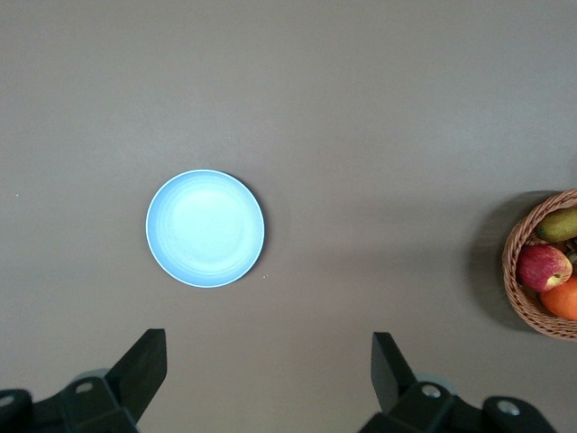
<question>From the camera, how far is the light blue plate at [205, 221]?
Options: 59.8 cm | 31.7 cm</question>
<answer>59.8 cm</answer>
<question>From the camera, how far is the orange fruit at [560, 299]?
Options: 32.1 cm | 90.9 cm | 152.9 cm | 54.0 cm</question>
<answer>54.0 cm</answer>
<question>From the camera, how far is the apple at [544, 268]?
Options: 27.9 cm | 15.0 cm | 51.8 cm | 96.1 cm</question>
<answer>51.8 cm</answer>
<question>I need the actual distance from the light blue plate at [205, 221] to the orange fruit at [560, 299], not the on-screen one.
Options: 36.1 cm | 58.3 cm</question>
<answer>58.3 cm</answer>
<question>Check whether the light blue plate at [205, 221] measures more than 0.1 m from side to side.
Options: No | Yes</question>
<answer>Yes</answer>
